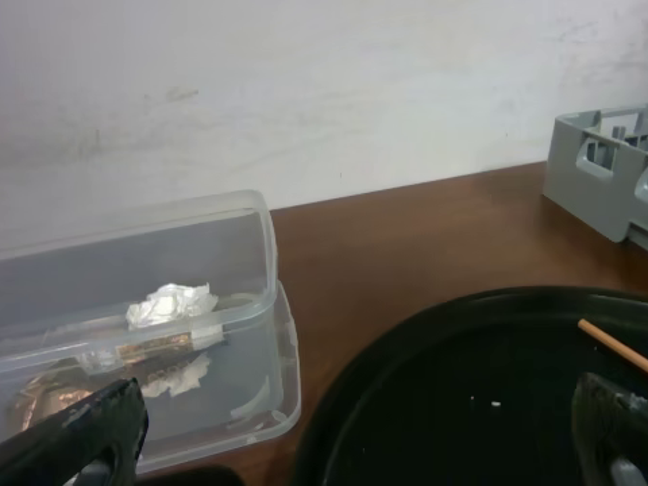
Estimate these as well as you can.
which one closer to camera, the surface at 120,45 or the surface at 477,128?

The surface at 120,45 is in front.

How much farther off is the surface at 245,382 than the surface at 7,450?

The surface at 245,382 is 10.1 inches farther back.

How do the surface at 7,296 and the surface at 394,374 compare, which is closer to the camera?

The surface at 394,374, I think.

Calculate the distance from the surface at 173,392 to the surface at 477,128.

Estimated: 21.3 inches.

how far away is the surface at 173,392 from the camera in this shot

The surface at 173,392 sits about 12.8 inches away.

